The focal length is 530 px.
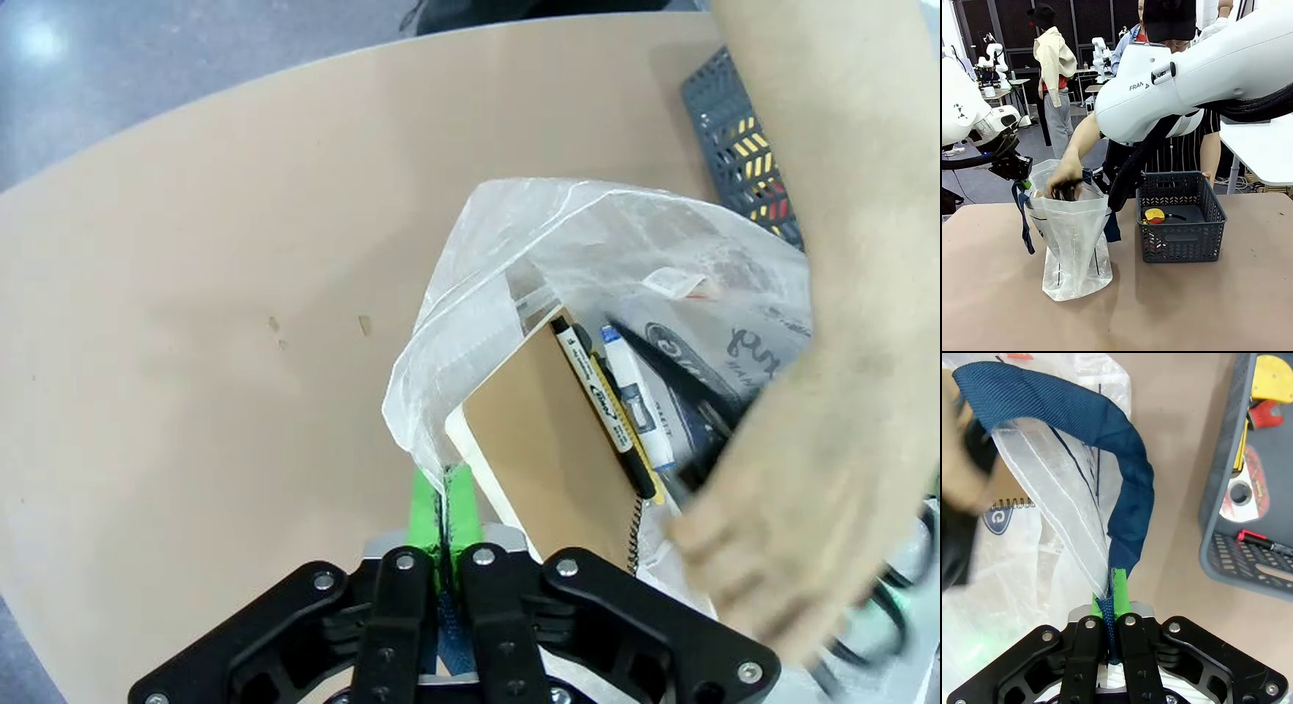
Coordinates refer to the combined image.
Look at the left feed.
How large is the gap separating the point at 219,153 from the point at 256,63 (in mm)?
1089

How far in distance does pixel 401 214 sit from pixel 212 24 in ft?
4.179

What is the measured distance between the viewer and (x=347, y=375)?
13.26 inches

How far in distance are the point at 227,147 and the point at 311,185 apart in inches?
2.65

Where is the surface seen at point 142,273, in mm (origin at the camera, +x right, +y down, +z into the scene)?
(-219, -58, 306)

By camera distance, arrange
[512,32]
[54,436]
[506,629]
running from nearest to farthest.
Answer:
1. [506,629]
2. [54,436]
3. [512,32]

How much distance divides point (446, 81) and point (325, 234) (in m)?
0.141

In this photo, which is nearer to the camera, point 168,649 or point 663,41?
point 168,649

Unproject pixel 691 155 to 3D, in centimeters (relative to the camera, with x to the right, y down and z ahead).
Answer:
(18.2, -16.7, 38.6)

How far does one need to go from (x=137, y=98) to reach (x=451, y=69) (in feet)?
3.999

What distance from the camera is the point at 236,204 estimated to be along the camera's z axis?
31.9 centimetres

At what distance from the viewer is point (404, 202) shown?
0.342m

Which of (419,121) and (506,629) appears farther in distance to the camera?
(419,121)

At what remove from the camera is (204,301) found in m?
0.316

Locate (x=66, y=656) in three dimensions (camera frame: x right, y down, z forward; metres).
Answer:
(-0.323, 0.239, 0.288)

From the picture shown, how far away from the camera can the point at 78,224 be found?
0.962 ft

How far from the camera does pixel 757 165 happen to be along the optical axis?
0.324m

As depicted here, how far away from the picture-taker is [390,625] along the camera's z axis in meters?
0.083

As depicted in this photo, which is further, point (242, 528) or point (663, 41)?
point (663, 41)

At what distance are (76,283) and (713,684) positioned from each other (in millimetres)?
399

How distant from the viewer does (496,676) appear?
2.78 inches

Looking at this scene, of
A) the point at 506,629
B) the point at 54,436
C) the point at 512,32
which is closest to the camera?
the point at 506,629

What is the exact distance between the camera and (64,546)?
0.293 metres
